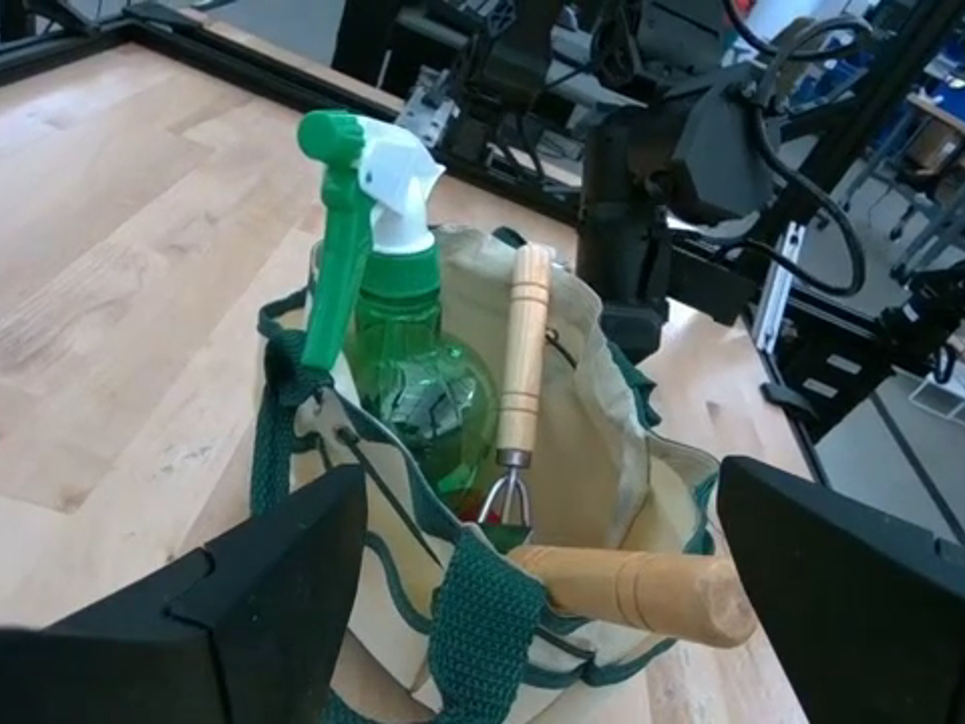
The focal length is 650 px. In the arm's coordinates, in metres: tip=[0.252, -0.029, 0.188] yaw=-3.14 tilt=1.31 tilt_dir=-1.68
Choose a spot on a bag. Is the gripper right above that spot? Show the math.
Bag: at (475, 616)
Going straight down, the gripper lands: below the image
Error right in the image ~ 0.012 m
Error up in the image ~ 0.010 m
Image right, in the arm's axes = (cos(yaw), sin(yaw)) = (cos(-3.14), sin(-3.14)) = (-1.000, -0.002)
Image up, in the arm's axes = (-sin(yaw), cos(yaw)) = (0.002, -1.000)
Move = error right * image right + error up * image up = 0.012 * (-1.000, -0.002) + 0.010 * (0.002, -1.000) = (-0.012, -0.010) m
Goal = tip + move = (0.252, -0.029) + (-0.012, -0.010) = (0.240, -0.039) m
Length of the move = sqrt((-0.012)**2 + (-0.010)**2) = 0.016 m
Lined up (within 0.02 m)? 0.016 < 0.02, so yes
